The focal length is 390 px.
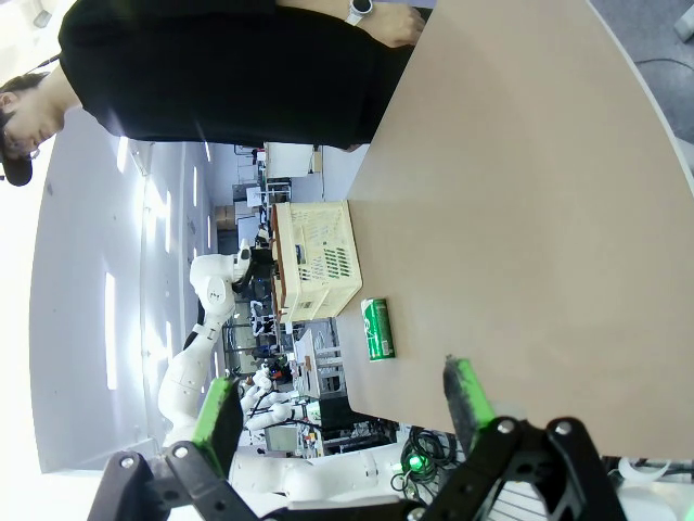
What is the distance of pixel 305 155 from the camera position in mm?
2942

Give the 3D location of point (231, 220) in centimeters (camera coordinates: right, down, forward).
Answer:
(-148.8, -58.8, 467.8)

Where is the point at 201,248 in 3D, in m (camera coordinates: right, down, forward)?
(-1.859, -0.254, 4.604)

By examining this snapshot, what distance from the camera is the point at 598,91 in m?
0.251

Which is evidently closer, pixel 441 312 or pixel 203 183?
pixel 441 312

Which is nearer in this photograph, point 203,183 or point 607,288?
point 607,288

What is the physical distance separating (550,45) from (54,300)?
2938 millimetres

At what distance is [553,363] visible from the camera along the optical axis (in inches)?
12.99

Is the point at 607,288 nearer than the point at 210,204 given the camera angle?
Yes

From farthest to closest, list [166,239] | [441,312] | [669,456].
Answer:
[166,239] → [441,312] → [669,456]

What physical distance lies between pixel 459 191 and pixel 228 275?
77.8 cm

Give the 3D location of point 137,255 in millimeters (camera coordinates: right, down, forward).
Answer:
(-2097, -127, 3452)

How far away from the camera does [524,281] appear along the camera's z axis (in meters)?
0.374

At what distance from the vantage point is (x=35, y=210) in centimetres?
194.4

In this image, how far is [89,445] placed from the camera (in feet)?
7.345

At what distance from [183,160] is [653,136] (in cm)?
513.8

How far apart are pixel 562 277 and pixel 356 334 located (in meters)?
0.740

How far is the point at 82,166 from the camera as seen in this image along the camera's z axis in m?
2.566

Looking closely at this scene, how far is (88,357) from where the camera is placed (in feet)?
8.122

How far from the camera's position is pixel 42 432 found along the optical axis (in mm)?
1776

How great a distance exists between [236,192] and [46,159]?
107.40 inches

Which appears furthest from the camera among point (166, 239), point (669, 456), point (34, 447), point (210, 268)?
point (166, 239)

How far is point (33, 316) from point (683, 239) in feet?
9.311
